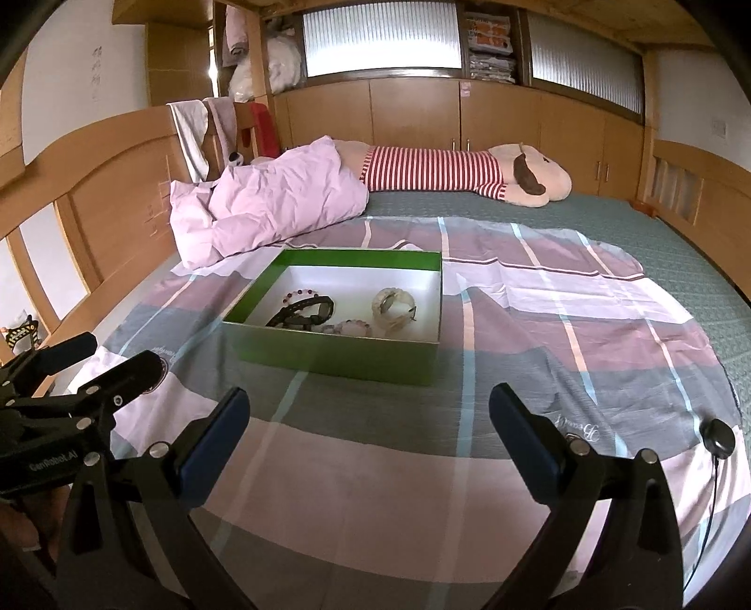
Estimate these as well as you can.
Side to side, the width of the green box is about twenty-nine centimetres.
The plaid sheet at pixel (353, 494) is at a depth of twenty-three centimetres.
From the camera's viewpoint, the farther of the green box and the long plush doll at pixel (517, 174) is the long plush doll.
